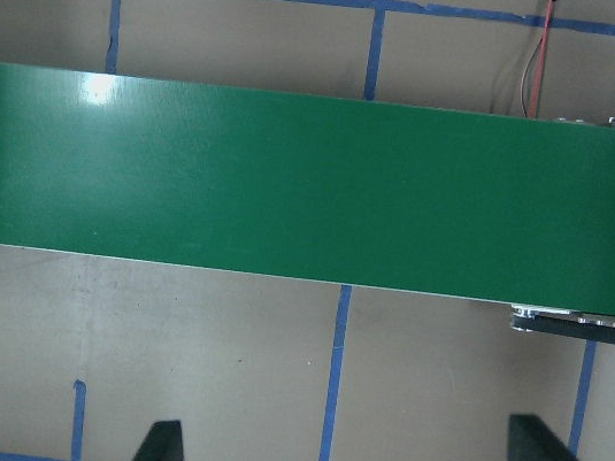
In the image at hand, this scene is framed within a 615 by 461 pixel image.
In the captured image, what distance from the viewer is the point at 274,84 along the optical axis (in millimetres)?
497

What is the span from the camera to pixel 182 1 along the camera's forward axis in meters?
0.493

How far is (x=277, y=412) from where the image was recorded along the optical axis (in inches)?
20.56

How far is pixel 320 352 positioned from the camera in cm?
51.6

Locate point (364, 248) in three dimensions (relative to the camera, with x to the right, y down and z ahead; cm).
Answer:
(4.7, 1.5, 43.4)

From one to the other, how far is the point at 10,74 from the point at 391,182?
0.321 metres

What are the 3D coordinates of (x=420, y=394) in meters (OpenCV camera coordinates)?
(0.109, 0.159, 0.518)

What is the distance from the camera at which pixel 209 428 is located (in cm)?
52.5

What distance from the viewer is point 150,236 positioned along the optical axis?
43.8cm

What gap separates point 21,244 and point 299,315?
0.825 ft

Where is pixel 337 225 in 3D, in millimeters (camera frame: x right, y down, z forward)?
(24, -4, 433)

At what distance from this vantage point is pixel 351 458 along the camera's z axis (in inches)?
20.64

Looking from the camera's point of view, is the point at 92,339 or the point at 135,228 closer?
the point at 135,228

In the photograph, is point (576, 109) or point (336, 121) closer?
point (336, 121)

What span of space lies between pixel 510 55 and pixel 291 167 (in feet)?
0.767

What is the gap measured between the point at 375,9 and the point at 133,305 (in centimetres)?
35.9

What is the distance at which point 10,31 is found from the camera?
499 mm

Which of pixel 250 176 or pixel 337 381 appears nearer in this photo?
pixel 250 176

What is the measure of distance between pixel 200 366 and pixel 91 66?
30.3 centimetres

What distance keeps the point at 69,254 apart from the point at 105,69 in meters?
0.179

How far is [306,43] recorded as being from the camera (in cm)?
49.3
